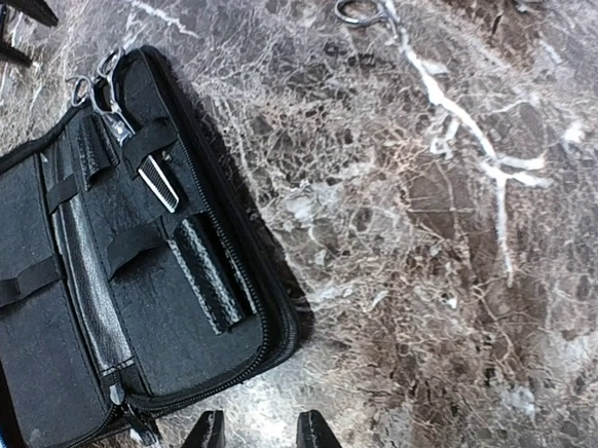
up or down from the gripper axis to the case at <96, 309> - down
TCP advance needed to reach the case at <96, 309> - 8.9 centimetres
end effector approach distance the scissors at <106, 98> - 17.5 centimetres
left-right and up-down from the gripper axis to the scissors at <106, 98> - 10.8 centimetres left, 8.9 centimetres up
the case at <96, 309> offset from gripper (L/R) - 9.5 centimetres left
